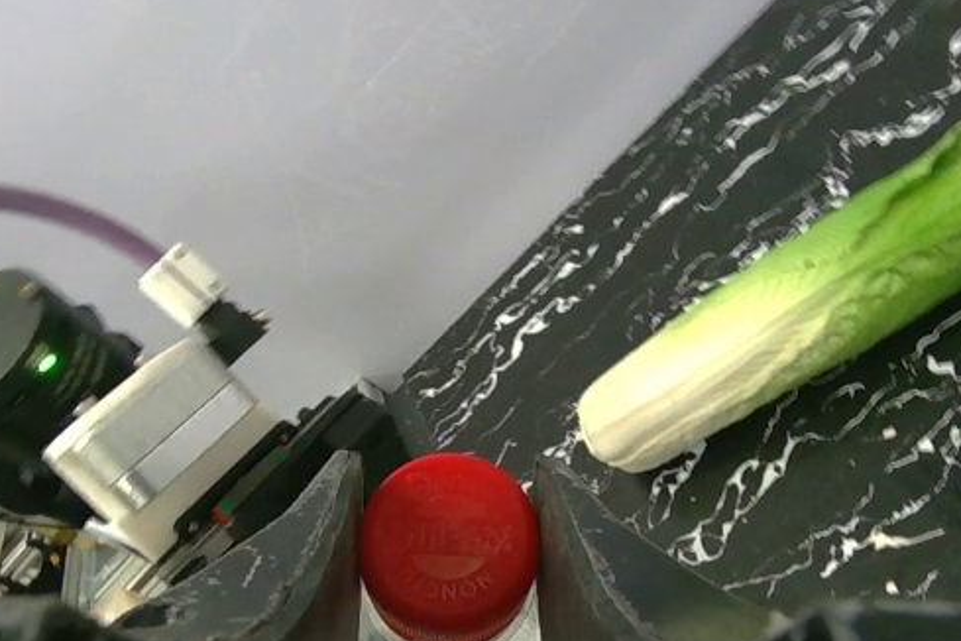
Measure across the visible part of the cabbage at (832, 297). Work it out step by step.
Real size ~ 7.6 cm
Opposite edges: (793, 239), (867, 348)
Size in pixels = sqrt((867 - 793)**2 + (348 - 239)**2) = 132 px
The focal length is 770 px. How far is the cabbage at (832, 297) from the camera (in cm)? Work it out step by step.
Distance = focal length * real size / size in pixels = 770 * 7.6 / 132 = 44.3 cm
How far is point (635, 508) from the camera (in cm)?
52.9
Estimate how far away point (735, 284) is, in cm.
47.5
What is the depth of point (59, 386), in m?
0.248
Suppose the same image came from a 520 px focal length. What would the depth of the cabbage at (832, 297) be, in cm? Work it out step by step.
Distance = focal length * real size / size in pixels = 520 * 7.6 / 132 = 29.9 cm
